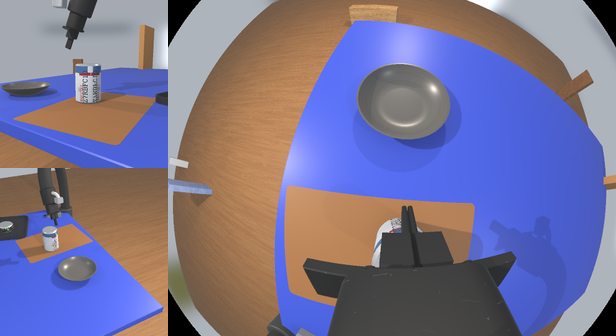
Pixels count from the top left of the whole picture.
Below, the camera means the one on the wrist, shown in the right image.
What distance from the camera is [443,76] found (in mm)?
308

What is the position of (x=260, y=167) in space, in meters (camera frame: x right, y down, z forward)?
(-1.204, -0.003, 1.098)

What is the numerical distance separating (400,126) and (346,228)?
202mm

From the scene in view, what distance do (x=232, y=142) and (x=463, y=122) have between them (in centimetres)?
212.5

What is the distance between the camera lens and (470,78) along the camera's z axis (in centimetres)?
31.3

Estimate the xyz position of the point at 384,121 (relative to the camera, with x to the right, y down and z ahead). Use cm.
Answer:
(-1.4, -8.4, 27.4)

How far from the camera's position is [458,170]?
0.273 m

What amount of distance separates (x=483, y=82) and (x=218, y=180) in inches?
94.89

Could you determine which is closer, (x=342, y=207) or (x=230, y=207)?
(x=342, y=207)

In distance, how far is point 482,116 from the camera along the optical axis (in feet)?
0.971

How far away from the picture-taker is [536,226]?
261 mm

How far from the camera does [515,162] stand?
0.283 m

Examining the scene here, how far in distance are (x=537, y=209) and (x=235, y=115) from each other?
8.315 ft

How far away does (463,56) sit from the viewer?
1.072 feet

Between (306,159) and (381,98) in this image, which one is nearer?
(306,159)

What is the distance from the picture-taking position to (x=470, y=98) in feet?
0.990

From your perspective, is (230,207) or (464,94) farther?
(230,207)
